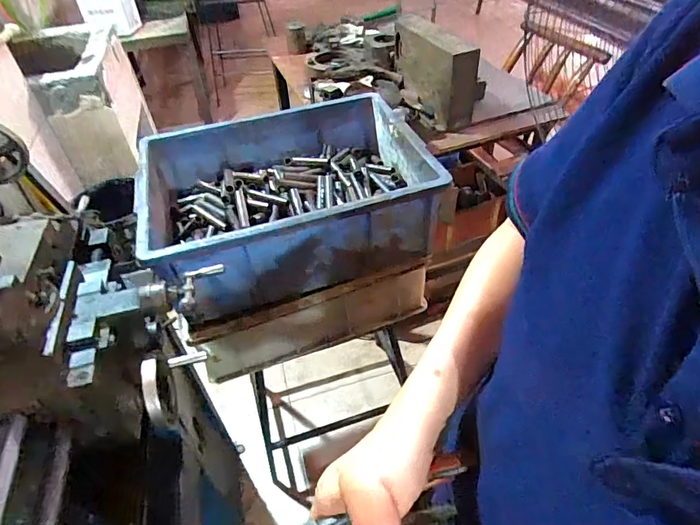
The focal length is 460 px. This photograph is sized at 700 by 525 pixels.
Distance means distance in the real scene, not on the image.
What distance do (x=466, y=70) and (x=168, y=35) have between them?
1.854 metres

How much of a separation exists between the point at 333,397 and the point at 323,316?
2.316 feet

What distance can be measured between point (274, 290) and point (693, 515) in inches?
25.94

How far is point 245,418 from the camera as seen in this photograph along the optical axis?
54.51 inches

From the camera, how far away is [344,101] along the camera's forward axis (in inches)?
37.19

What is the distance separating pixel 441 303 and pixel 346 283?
36.65 inches

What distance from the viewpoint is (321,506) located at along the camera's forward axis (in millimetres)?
336

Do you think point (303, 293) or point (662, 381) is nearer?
point (662, 381)

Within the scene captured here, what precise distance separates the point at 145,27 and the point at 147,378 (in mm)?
2411

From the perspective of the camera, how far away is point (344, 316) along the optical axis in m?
0.878

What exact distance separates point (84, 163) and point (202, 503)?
1.400m

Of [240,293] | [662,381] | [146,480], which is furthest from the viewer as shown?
[146,480]

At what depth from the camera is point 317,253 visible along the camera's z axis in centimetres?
75.1

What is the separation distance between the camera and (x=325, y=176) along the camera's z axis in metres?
0.841

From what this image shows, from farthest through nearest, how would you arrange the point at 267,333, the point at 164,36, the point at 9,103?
the point at 164,36 → the point at 9,103 → the point at 267,333

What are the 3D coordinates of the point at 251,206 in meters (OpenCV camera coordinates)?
(-0.167, -0.097, 0.776)

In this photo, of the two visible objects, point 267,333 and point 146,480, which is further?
point 146,480

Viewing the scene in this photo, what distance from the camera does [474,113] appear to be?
1.294 meters

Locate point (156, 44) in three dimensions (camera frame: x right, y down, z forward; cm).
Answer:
(-97.1, -110.1, 227.2)

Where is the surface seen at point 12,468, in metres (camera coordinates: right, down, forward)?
(-0.333, 0.202, 0.470)

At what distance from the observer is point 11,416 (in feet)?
1.614

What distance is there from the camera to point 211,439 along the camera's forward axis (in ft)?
4.399

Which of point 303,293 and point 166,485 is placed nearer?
point 303,293
